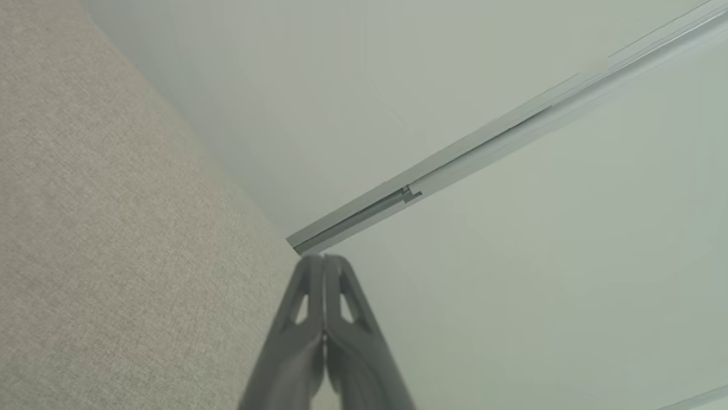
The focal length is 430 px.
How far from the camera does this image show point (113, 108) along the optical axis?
26.3 cm

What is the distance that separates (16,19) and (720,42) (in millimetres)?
891

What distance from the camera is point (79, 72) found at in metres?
0.251

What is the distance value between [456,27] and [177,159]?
48.6cm

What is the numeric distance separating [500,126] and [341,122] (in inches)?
10.48

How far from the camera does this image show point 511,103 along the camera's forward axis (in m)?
0.714

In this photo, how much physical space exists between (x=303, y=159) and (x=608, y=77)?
1.666 feet

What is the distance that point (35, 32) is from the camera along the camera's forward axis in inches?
9.16

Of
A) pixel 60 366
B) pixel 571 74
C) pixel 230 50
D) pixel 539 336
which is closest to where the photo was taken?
pixel 60 366

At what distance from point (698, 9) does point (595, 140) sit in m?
0.230

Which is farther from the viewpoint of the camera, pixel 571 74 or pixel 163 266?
pixel 571 74

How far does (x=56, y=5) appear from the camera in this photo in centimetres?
26.7

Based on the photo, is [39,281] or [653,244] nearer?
[39,281]

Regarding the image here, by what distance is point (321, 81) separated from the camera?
25.93 inches

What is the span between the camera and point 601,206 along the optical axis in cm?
83.3

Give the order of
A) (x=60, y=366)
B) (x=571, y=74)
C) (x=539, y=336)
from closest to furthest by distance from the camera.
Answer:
(x=60, y=366), (x=571, y=74), (x=539, y=336)

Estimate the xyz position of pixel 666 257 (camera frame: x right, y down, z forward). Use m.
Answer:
(0.606, 0.105, 0.900)

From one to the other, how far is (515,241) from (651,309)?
380 millimetres

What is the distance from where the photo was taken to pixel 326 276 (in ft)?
0.310

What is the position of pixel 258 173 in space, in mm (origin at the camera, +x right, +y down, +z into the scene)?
(-182, -52, 727)

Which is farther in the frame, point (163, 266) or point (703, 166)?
point (703, 166)

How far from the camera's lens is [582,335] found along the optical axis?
99.5cm

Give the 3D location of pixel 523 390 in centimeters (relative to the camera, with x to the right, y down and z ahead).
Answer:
(38.8, 45.5, 107.6)
